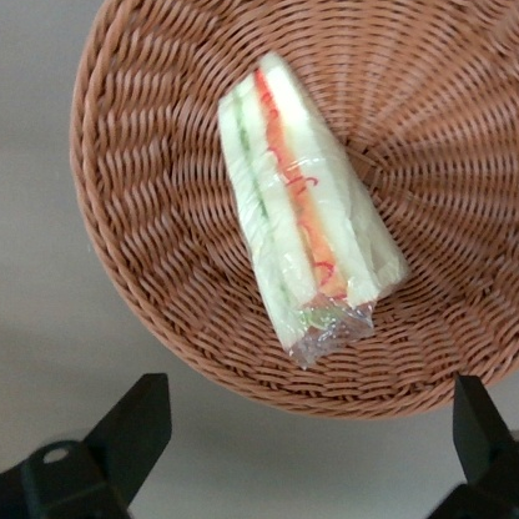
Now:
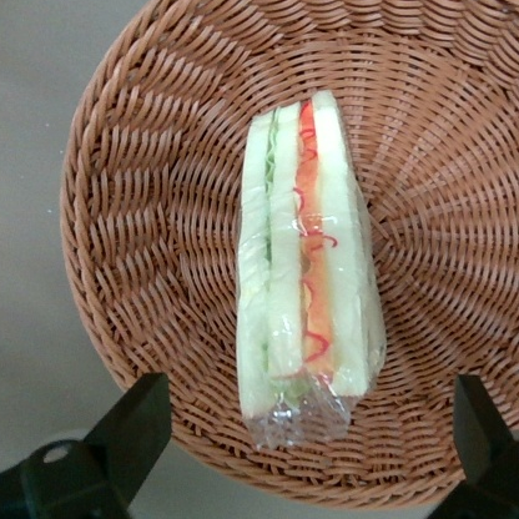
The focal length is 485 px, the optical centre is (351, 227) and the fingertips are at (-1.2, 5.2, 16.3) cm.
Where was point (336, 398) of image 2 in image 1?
[353, 308]
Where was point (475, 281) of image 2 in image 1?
[470, 177]
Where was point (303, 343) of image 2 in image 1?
[313, 273]
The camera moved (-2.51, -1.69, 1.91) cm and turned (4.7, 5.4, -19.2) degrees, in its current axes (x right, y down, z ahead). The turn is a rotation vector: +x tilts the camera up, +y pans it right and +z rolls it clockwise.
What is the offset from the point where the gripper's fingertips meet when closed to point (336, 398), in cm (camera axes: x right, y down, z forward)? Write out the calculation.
Same point in image 1: (353, 308)
Lens distortion: small
Corrected for the turn = (353, 308) rotated by (-4.7, -5.4, 19.2) degrees = (273, 338)
Parallax in x = 273 - 336 = -63 px
Pixels from centre = 273 - 351 = -78 px
Depth = (focal length * move right - pixels from centre * move ahead) / parallax = (485 * (-2.51) - (-78) * 1.91) / (-63) = (-1217.35 - (-148.98)) / (-63) = -1068.37 / (-63) = 17.0 cm
Right of the camera = (x - centre x) * depth / focal length = (336 - 351) * 17.0 / 485 = -0.5 cm
Down from the camera = (y - centre y) * depth / focal length = (398 - 227) * 17.0 / 485 = 6.0 cm
Offset = (right, down, depth) - fingertips = (-0.5, 6.0, 17.0) - (-1.2, 5.2, 16.3) = (0.7, 0.8, 0.7) cm
Is that point where the fingertips would close? maybe
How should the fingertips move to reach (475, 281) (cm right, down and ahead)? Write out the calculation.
Same point in image 1: (470, 177)
Lens distortion: small
Corrected for the turn = (470, 177) rotated by (-4.7, -5.4, 19.2) degrees = (426, 250)
Parallax in x = 426 - 475 = -49 px
Pixels from centre = 426 - 351 = 75 px
Depth = (focal length * move right - pixels from centre * move ahead) / parallax = (485 * (-2.51) - 75 * 1.91) / (-49) = (-1217.35 - 143.25) / (-49) = -1360.6 / (-49) = 27.8 cm
Right of the camera = (x - centre x) * depth / focal length = (475 - 351) * 27.8 / 485 = 7.1 cm
Down from the camera = (y - centre y) * depth / focal length = (281 - 227) * 27.8 / 485 = 3.1 cm
Offset = (right, down, depth) - fingertips = (7.1, 3.1, 27.8) - (-1.2, 5.2, 16.3) = (8.3, -2.1, 11.5) cm
Is that point where the fingertips would close? no
